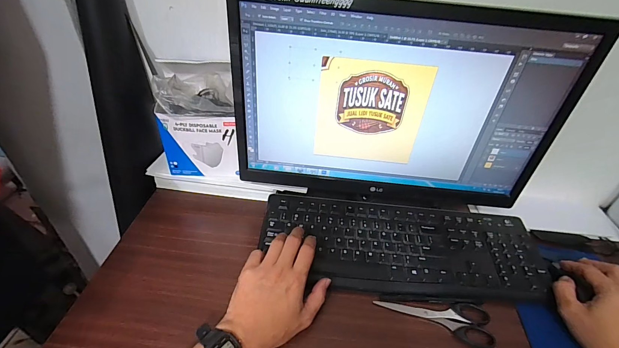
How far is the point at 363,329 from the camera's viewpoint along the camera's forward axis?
39.0 centimetres

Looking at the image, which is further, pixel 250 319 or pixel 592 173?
pixel 592 173

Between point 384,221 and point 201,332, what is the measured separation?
1.011ft

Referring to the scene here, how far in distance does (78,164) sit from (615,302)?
2.934 ft

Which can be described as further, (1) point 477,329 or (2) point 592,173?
(2) point 592,173

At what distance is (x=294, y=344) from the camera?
0.366 meters

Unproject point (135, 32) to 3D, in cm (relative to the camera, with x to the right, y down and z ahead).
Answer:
(-27.1, -22.1, 46.4)

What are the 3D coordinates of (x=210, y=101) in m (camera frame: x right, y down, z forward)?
(-0.139, -0.102, 0.418)

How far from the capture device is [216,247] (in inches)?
18.97

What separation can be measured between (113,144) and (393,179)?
0.467m

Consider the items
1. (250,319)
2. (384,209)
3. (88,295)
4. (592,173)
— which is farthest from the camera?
(592,173)

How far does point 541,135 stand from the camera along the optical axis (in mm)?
402

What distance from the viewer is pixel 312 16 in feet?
1.112

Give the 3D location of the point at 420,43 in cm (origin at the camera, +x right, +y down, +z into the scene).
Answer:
(13.0, -15.3, 34.8)

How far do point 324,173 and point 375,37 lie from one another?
0.672ft

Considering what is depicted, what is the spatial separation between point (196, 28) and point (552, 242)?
2.265 feet

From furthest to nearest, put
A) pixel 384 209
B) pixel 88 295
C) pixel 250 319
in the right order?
pixel 384 209 > pixel 88 295 > pixel 250 319

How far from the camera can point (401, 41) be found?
0.348 meters

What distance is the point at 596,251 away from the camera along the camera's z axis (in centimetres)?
49.9

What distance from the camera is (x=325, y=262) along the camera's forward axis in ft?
1.443

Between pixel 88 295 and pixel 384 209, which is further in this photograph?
pixel 384 209

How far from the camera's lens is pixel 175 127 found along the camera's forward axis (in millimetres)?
456

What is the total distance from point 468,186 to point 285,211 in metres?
0.293
